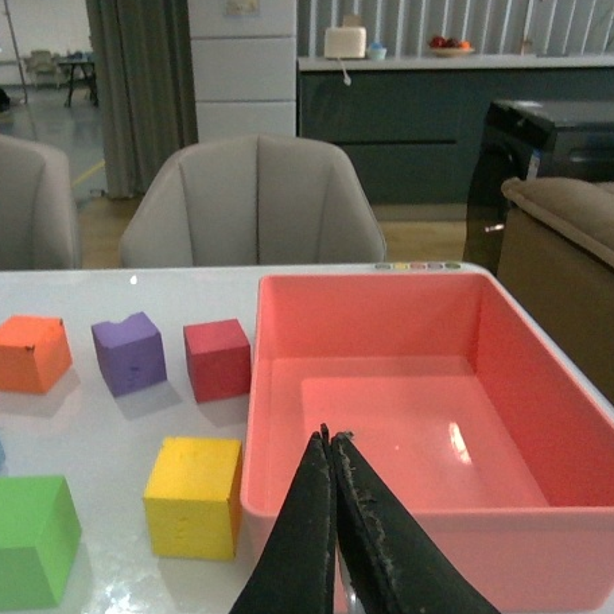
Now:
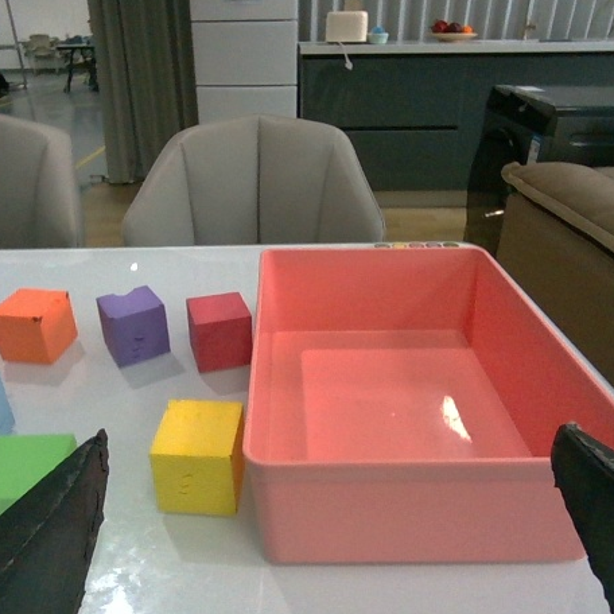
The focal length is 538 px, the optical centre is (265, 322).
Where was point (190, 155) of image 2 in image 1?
[188, 175]
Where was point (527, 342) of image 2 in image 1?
[535, 374]
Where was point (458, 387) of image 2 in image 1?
[464, 417]
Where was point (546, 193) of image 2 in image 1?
[546, 209]
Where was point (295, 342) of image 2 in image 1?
[295, 370]
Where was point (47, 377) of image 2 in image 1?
[40, 408]
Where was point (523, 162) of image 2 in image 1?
[523, 177]
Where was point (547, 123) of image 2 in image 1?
[546, 138]
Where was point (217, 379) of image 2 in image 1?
[215, 409]
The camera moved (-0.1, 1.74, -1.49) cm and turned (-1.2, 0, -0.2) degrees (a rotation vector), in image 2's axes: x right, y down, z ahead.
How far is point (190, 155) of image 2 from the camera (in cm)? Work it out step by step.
Match in image 1: (188, 175)
Lens distortion: small
Corrected for the turn = (188, 175) rotated by (1.2, 0, 0.2) degrees = (188, 163)
Disparity in y = 163 - 155 = 8 px, too small to triangulate
Depth by eye ≈ 101.9 cm
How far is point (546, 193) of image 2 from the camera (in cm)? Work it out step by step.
Match in image 1: (546, 209)
Lens distortion: small
Corrected for the turn = (546, 209) rotated by (1.2, 0, 0.2) degrees = (548, 198)
Disparity in y = 198 - 193 = 5 px, too small to triangulate
Depth by eye ≈ 145.8 cm
